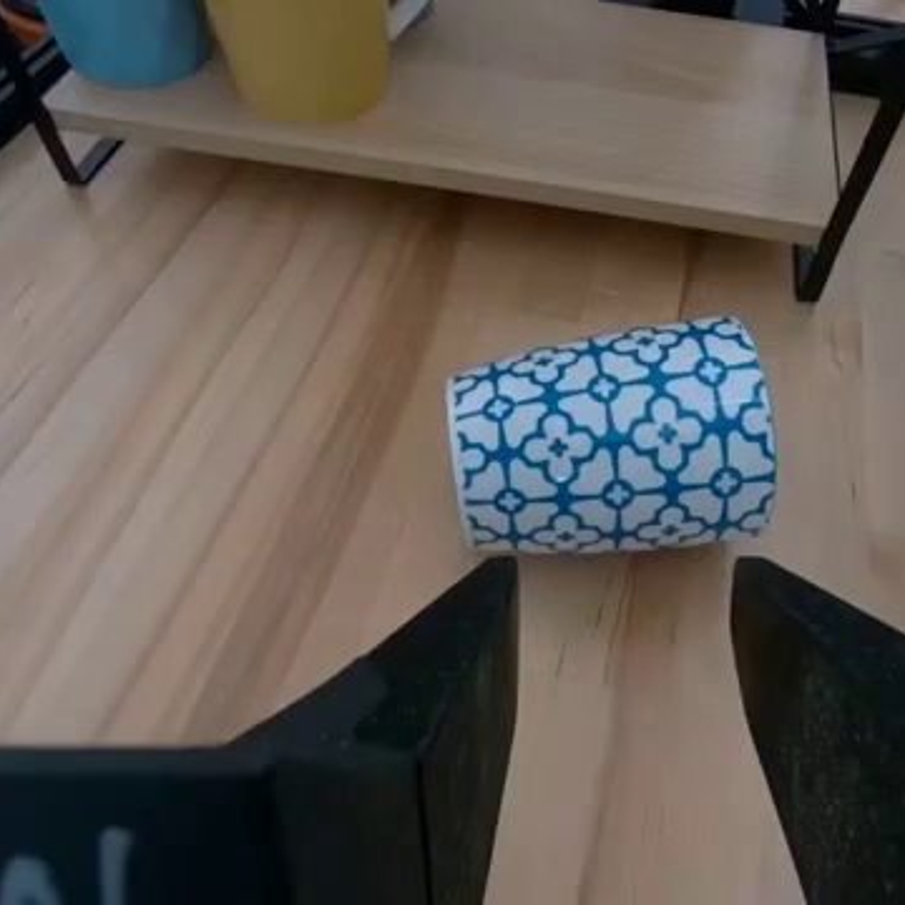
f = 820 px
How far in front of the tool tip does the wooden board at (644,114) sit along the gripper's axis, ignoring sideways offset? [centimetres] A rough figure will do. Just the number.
38
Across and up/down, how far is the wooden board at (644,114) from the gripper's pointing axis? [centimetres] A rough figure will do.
right: 3 and up: 8
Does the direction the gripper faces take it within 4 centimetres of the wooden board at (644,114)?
No.
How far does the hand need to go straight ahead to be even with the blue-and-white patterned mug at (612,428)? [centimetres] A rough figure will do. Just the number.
16
